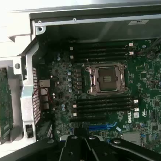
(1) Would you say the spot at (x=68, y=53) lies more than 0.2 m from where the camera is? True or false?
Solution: True.
